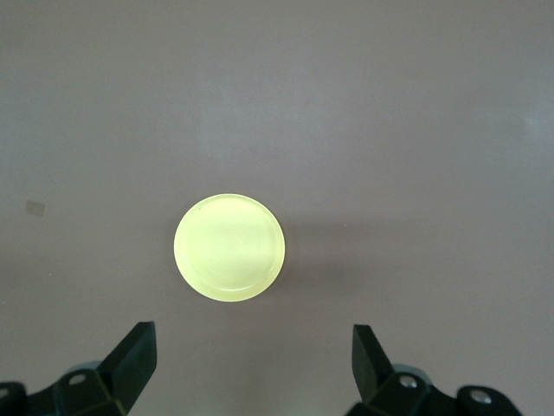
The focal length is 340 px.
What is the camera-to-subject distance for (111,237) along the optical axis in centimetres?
57.3

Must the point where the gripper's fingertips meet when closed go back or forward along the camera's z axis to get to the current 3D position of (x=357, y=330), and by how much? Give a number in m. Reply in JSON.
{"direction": "back", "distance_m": 0.026}

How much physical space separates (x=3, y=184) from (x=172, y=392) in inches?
18.39

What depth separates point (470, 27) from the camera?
0.540 meters

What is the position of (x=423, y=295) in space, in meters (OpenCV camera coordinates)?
(0.259, 0.155, 0.596)

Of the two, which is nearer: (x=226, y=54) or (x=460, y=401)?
(x=460, y=401)

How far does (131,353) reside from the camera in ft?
0.408

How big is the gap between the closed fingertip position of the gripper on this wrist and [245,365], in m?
0.499

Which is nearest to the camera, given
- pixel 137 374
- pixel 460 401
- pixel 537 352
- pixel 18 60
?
pixel 460 401

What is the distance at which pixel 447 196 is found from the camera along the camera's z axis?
0.575m

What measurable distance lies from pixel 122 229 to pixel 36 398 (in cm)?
50.7

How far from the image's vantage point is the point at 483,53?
54.6 centimetres

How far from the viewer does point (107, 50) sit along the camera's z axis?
1.753 ft

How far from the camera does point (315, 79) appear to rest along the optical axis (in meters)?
0.546

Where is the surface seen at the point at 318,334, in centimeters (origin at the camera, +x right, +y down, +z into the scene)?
(7.0, 22.5, 60.3)

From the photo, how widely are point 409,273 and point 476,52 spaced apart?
38.5 cm

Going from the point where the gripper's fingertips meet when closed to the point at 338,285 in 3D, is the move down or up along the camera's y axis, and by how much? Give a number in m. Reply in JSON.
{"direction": "down", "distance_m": 0.075}

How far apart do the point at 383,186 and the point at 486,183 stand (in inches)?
7.08

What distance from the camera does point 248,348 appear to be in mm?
604

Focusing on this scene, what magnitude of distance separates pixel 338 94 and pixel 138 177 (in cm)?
36.2

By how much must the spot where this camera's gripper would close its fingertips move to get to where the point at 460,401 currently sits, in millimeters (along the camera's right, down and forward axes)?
(63, -4, -68)

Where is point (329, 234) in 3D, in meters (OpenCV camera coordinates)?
(0.087, 0.043, 0.580)

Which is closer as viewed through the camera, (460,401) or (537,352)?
(460,401)

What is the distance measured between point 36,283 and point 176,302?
24.5cm

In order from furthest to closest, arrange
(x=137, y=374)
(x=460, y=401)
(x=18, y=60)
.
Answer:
1. (x=18, y=60)
2. (x=137, y=374)
3. (x=460, y=401)

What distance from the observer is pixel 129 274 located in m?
0.582
